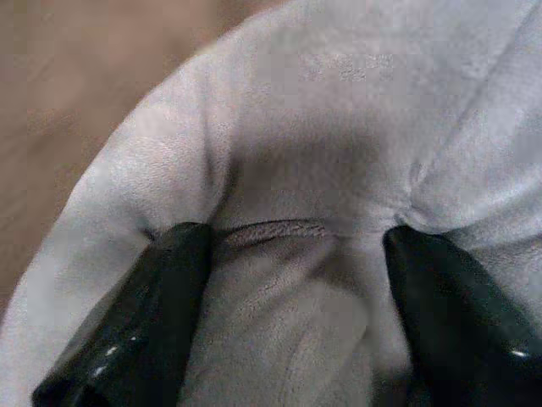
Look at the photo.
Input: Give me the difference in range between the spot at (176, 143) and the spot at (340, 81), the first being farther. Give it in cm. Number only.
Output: 2.3
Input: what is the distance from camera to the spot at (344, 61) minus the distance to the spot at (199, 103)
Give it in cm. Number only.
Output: -2.7
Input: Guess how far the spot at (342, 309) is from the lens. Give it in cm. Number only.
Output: 8.8
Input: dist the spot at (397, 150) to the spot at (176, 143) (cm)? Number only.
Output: 6.0
